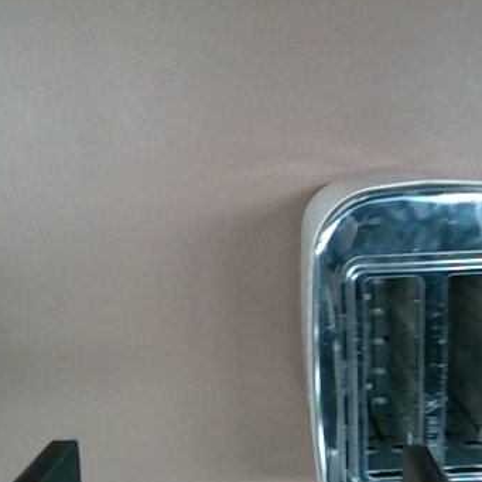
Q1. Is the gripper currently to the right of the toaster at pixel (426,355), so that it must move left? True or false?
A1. false

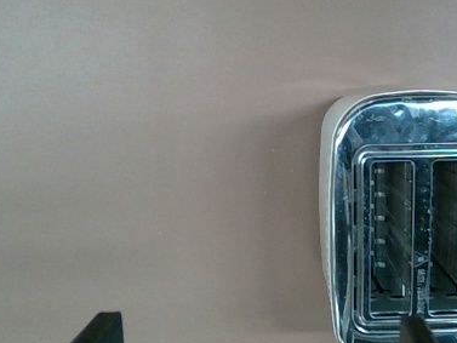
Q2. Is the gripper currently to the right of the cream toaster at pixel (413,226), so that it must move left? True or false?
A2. false

